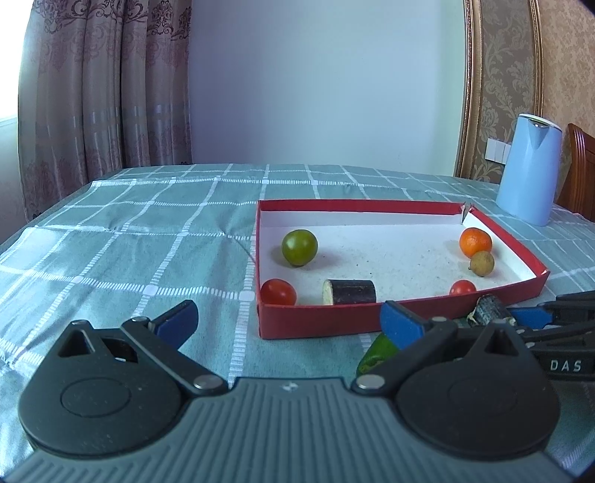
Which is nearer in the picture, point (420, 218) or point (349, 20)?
point (420, 218)

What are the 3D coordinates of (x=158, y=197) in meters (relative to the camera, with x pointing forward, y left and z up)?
(0.420, 0.217, 0.062)

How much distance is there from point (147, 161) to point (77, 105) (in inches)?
14.84

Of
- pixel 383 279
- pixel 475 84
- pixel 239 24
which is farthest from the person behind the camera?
pixel 239 24

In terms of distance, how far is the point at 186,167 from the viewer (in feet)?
2.028

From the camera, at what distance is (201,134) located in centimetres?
122.7

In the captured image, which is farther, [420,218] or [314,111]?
[314,111]

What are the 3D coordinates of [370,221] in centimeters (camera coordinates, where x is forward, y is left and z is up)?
(35.2, -10.4, 1.9)

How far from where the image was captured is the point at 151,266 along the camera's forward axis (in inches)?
9.98

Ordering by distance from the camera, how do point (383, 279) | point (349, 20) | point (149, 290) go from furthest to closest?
1. point (349, 20)
2. point (383, 279)
3. point (149, 290)

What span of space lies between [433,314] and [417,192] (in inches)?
15.15

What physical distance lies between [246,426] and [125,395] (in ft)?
0.098

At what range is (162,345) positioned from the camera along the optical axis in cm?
7.5

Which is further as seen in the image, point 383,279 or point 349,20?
point 349,20

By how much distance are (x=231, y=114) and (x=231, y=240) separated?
1.037m

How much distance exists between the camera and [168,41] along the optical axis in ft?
3.036

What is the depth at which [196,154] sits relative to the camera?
4.196 feet

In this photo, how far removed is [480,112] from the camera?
2.672 feet

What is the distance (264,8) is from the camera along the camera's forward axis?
90.6 cm

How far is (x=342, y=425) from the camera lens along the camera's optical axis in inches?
1.83

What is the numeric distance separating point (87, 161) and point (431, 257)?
3.066 feet

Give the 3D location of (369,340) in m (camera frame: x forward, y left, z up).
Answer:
(0.187, -0.058, -0.077)

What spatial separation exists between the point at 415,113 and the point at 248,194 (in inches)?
35.77
